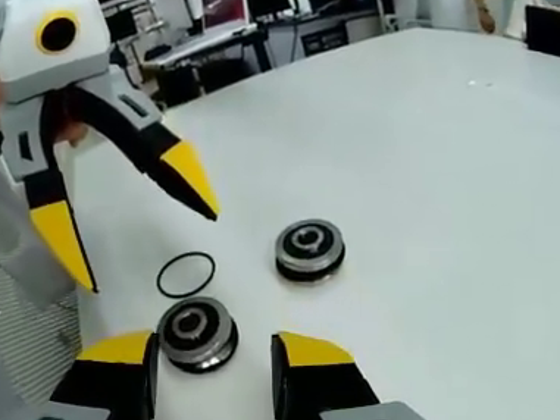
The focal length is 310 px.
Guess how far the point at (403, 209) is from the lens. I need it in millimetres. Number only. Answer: 220
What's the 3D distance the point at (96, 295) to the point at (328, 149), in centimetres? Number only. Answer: 25
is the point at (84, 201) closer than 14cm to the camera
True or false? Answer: false
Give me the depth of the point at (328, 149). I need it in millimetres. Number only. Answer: 314
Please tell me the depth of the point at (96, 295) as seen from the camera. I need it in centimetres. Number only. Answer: 20
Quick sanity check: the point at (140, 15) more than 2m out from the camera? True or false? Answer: true
